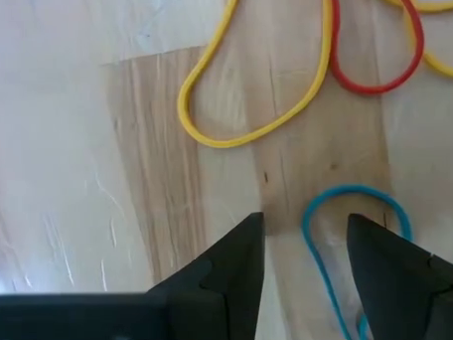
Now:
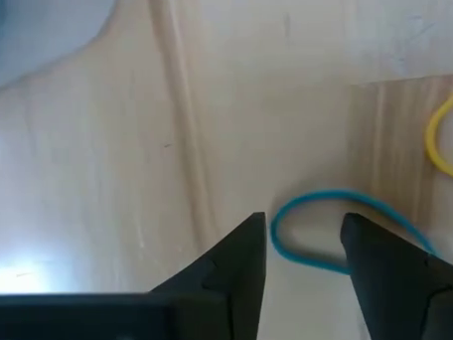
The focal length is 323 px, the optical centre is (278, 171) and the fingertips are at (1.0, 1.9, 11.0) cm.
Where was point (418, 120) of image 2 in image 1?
[173, 94]
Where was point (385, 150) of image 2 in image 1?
[149, 127]
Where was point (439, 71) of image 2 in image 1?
[183, 44]
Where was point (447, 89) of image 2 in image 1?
[193, 61]
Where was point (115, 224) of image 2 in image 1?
out of view
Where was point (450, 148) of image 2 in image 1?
[204, 117]
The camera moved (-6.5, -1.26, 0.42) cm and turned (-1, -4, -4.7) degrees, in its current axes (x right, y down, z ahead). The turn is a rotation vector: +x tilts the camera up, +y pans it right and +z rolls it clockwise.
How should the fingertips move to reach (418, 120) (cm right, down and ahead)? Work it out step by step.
Match in image 1: (173, 94)
Lens distortion: small
With the camera's turn undone = (173, 94) rotated by (1, 4, 4.7) degrees = (204, 82)
Parallax in x = 204 - 418 = -214 px
Pixels from centre = 204 - 278 = -74 px
Depth = (focal length * move right - pixels from centre * move ahead) / parallax = (323 * (-6.5) - (-74) * 0.42) / (-214) = (-2099.5 - (-31.08)) / (-214) = -2068.42 / (-214) = 9.7 cm
Right of the camera = (x - centre x) * depth / focal length = (418 - 278) * 9.7 / 323 = 4.2 cm
Down from the camera = (y - centre y) * depth / focal length = (120 - 171) * 9.7 / 323 = -1.5 cm
Offset = (right, down, depth) - fingertips = (4.2, -1.5, 9.7) - (1.0, 1.9, 11.0) = (3.2, -3.4, -1.3) cm
If I closed now, would that point be between the fingertips? no
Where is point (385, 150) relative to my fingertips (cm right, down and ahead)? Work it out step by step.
Match in image 1: (149, 127)
Lens distortion: small
With the camera's turn undone = (149, 127) rotated by (1, 4, 4.7) degrees = (178, 113)
Parallax in x = 178 - 385 = -207 px
Pixels from centre = 178 - 278 = -100 px
Depth = (focal length * move right - pixels from centre * move ahead) / parallax = (323 * (-6.5) - (-100) * 0.42) / (-207) = (-2099.5 - (-42)) / (-207) = -2057.5 / (-207) = 9.9 cm
Right of the camera = (x - centre x) * depth / focal length = (385 - 278) * 9.9 / 323 = 3.3 cm
Down from the camera = (y - centre y) * depth / focal length = (150 - 171) * 9.9 / 323 = -0.6 cm
Offset = (right, down, depth) - fingertips = (3.3, -0.6, 9.9) - (1.0, 1.9, 11.0) = (2.3, -2.5, -1.1) cm
If I closed now, would that point be between the fingertips? no
